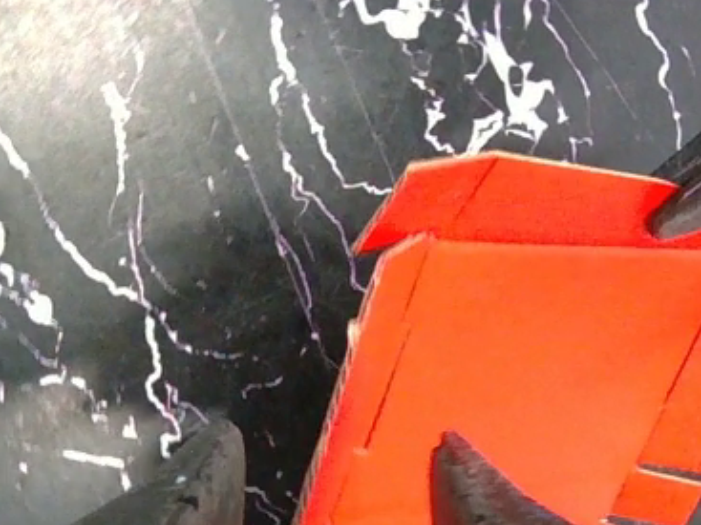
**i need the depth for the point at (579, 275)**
The depth is 0.209m.

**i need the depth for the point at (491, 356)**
The depth is 0.204m.

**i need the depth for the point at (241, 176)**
The depth is 0.235m.

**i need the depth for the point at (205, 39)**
The depth is 0.226m.

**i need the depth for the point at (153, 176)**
The depth is 0.224m.

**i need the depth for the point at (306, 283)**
The depth is 0.249m.

